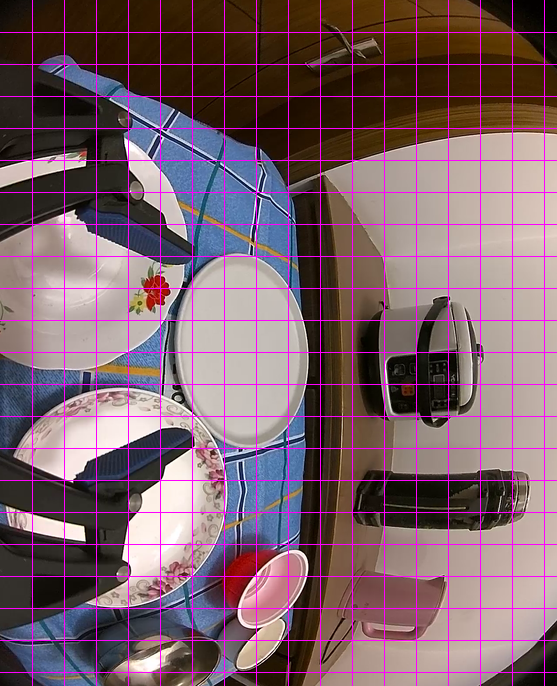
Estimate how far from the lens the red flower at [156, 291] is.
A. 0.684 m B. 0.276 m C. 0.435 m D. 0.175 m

D

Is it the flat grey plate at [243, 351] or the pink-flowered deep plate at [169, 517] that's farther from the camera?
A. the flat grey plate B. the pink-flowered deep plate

A

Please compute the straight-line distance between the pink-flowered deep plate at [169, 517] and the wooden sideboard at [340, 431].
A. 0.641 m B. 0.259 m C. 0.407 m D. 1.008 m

B

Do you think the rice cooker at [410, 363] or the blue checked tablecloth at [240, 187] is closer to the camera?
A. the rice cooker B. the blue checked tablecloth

B

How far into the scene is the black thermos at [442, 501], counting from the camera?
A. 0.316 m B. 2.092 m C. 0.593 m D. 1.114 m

A

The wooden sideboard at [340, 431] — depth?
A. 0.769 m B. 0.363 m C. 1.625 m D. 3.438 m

B

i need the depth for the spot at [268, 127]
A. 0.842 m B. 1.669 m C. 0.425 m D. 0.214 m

C

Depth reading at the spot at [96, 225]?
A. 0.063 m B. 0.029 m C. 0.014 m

A

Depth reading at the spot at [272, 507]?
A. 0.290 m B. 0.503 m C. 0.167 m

A

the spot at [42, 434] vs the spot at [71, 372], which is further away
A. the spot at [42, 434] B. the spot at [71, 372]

B

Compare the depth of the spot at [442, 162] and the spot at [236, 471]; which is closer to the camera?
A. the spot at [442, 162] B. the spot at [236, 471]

B

